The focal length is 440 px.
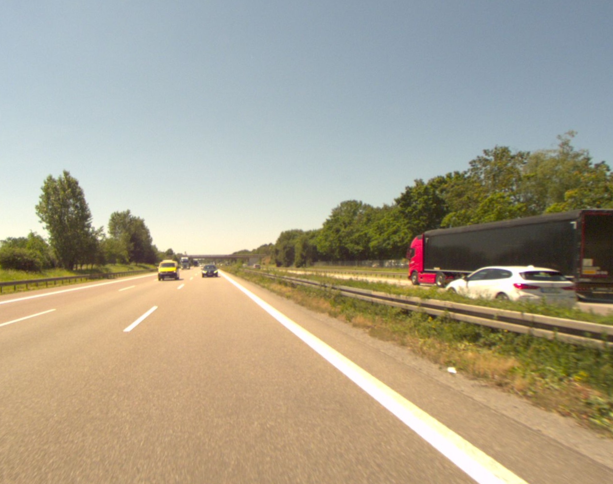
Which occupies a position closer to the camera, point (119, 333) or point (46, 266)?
point (119, 333)

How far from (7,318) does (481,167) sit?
6445 centimetres

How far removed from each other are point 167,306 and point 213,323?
5.26 m

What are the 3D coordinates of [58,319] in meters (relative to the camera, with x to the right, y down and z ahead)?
(-7.74, 2.43, 12.40)

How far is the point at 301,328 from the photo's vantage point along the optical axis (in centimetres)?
1087

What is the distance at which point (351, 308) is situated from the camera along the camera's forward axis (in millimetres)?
12618

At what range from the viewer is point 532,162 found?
2458 inches

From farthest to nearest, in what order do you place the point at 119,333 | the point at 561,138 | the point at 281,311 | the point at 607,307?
the point at 561,138, the point at 281,311, the point at 607,307, the point at 119,333

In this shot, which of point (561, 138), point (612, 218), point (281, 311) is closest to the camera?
point (281, 311)

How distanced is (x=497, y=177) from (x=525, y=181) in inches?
137

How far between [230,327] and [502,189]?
63087 mm

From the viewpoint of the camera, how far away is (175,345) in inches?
338

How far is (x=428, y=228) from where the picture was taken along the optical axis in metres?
79.6

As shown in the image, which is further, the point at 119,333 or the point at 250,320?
the point at 250,320

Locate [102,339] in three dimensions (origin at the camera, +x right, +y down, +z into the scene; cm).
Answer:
(-461, 221, 916)

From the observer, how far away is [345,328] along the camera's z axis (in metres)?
11.3

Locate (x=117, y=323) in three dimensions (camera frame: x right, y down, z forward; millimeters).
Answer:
(-5410, 2318, 11627)

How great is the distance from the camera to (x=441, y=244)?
33.8m

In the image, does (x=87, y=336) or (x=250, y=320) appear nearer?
(x=87, y=336)

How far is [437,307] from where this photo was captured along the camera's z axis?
9083 mm

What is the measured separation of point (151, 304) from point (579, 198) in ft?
163

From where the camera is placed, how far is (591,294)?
456 inches

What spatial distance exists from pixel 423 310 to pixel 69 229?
178 ft
